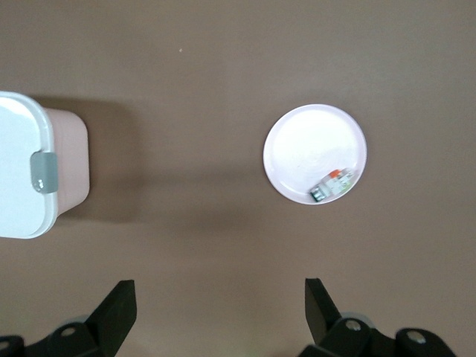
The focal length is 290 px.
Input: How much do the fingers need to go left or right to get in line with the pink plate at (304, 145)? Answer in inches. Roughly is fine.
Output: 5 inches to the right.
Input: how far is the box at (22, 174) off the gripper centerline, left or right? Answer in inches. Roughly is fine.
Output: 13 inches to the left.
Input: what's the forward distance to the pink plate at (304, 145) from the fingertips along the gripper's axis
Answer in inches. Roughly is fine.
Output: 15 inches.
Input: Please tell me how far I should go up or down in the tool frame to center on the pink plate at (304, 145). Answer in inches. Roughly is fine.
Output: 3 inches up.
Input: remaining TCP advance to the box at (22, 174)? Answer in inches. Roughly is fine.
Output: 12 inches.
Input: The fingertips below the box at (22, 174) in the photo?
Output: Yes.
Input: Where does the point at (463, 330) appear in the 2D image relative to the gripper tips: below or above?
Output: Below.
